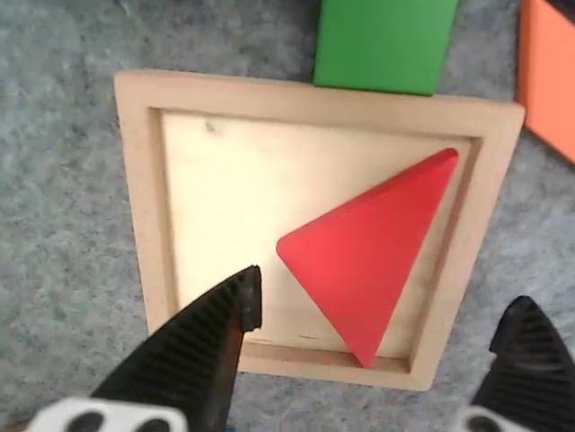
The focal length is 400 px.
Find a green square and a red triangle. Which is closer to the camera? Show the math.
Green square: pixel (384, 40), depth ≈ 11.2 cm
Red triangle: pixel (367, 262), depth ≈ 14.5 cm
Compare the depths: 11.2 < 14.5
Closer: green square
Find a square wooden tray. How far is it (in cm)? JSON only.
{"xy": [136, 208], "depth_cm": 14.2}
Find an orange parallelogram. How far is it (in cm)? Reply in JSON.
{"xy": [548, 72], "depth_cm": 11.3}
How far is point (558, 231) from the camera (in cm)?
14.6
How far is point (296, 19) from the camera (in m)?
0.12
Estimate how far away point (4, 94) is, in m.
0.14
